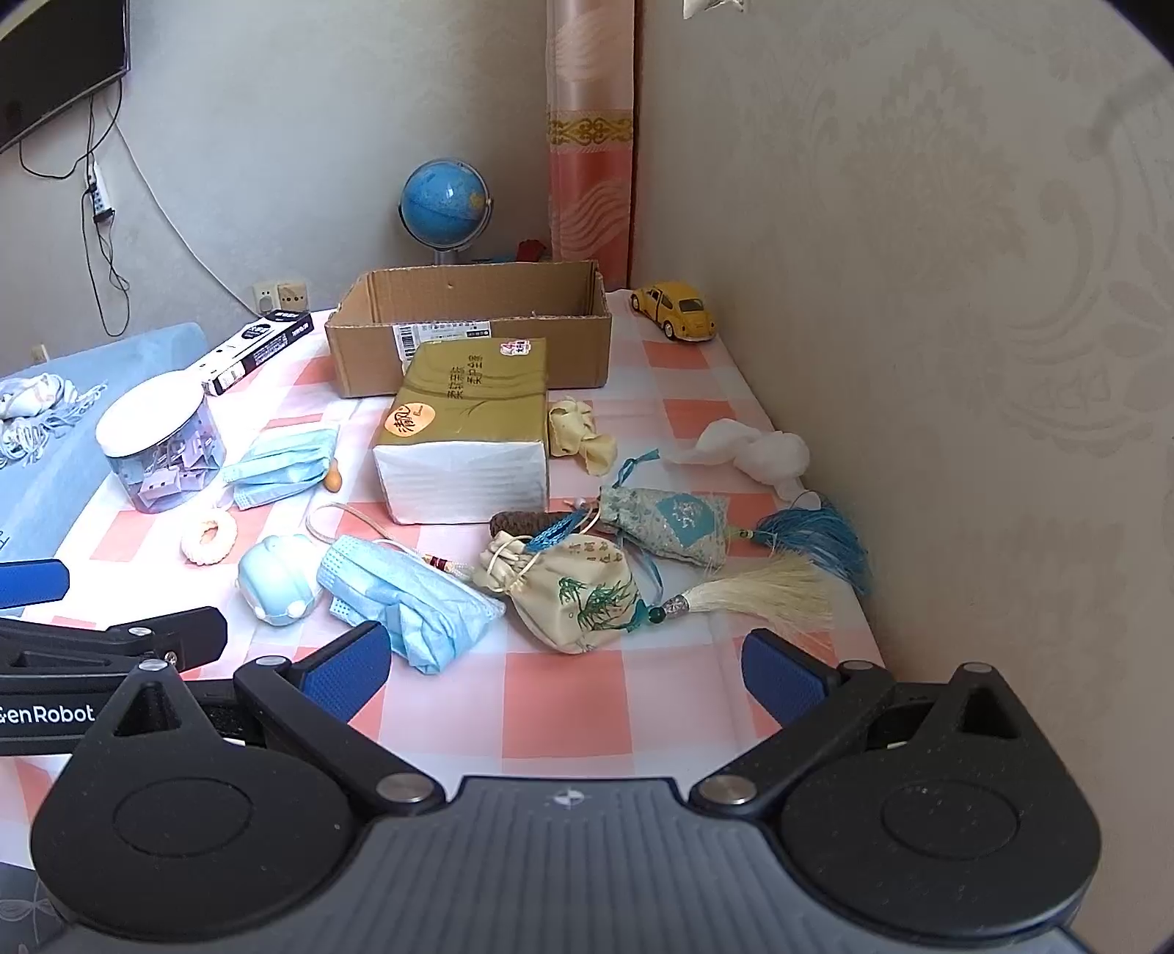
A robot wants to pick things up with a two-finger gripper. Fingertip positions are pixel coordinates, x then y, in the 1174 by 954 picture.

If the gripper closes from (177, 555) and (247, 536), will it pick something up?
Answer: Yes

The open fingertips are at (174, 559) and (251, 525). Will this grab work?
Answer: Yes

